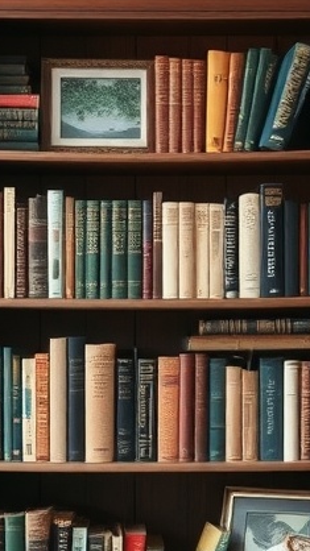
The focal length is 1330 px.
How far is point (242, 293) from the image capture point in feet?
10.6

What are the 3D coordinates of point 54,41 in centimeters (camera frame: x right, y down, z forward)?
(-26, -62, 355)

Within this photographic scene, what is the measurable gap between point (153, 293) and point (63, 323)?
39 centimetres

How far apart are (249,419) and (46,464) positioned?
0.51 metres

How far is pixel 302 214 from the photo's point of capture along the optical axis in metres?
3.27

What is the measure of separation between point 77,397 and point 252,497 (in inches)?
20.1

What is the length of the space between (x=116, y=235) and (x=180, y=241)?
0.16 m

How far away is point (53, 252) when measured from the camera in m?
3.24

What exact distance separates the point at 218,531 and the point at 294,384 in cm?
41

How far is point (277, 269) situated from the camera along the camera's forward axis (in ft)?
10.7

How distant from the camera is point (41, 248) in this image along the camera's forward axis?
3.24 meters

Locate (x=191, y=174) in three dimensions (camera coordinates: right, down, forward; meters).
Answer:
(0.10, -0.27, 3.55)

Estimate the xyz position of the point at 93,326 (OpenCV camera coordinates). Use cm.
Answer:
(-17, 14, 356)

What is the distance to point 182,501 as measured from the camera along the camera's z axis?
3.52 m

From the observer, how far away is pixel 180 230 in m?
3.25

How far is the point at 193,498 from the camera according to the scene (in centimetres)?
352

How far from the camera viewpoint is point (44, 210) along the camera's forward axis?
128 inches

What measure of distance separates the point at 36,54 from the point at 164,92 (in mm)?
459
